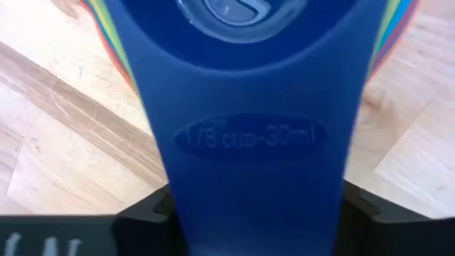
Q1. Along the gripper frame's vertical axis, how far is the broad dark blue plastic handle at pixel (252, 116) from where the gripper points? Answer in a sentence.
A1. The end-effector-frame vertical offset from the gripper line to the broad dark blue plastic handle at pixel (252, 116) comes out to 1.6 inches up.

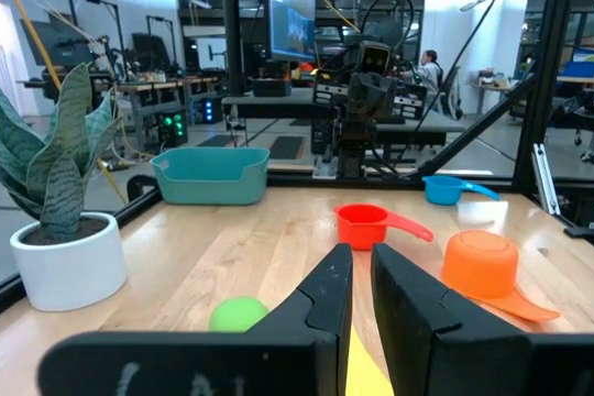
Q2. Along the gripper frame's vertical axis, how far is the orange cup at pixel (479, 270) from where the gripper points? Answer in a sentence.
A2. The end-effector-frame vertical offset from the gripper line to the orange cup at pixel (479, 270) comes out to 5.5 inches down.

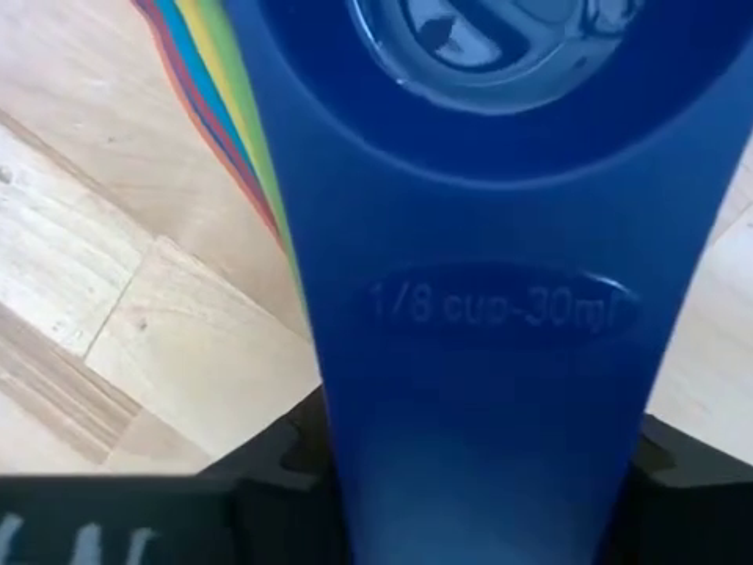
Q3. Along the gripper frame's vertical axis, how far is the broad dark blue plastic handle at pixel (499, 234) from where the gripper points? Answer in a sentence.
A3. The end-effector-frame vertical offset from the gripper line to the broad dark blue plastic handle at pixel (499, 234) comes out to 1.7 inches up.

